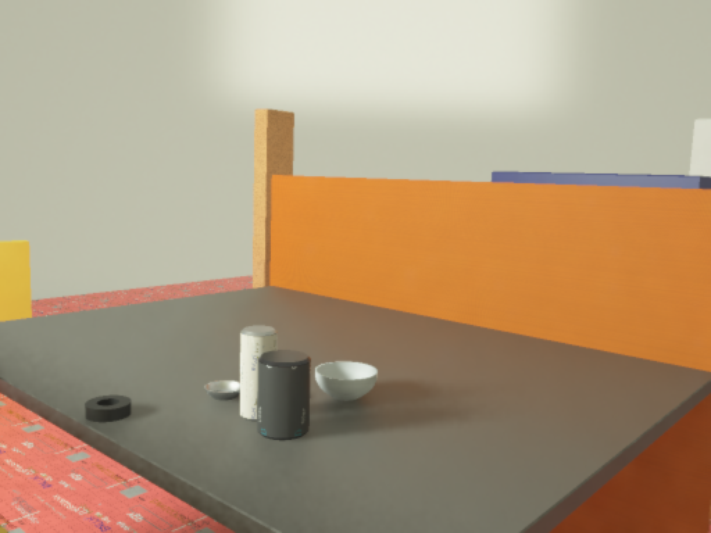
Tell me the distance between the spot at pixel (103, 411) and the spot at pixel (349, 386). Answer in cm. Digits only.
36.4
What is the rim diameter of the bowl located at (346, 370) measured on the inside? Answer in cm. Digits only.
9.9
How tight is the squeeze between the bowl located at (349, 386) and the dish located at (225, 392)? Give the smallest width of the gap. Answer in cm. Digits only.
11.6
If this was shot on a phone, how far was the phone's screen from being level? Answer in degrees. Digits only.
82
